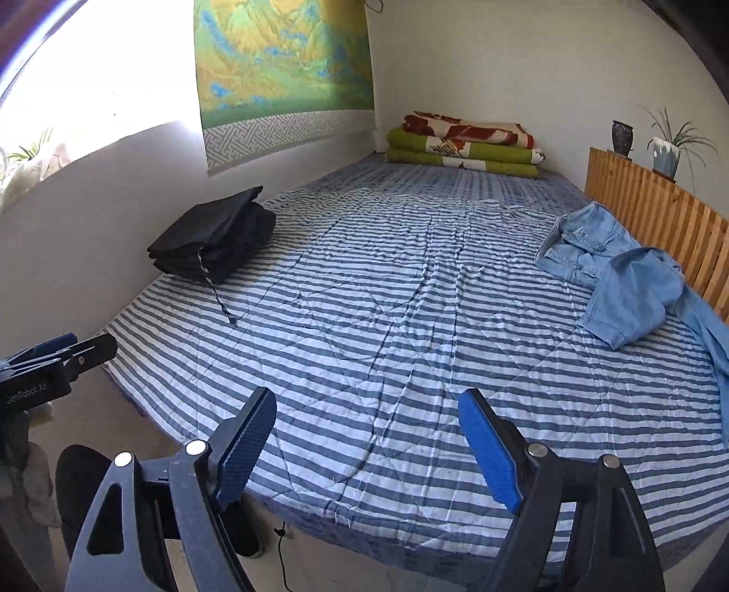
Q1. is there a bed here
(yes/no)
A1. yes

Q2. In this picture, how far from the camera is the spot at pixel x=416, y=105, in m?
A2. 1.556

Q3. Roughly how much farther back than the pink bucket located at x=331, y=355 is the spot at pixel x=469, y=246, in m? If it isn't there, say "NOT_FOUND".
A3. NOT_FOUND

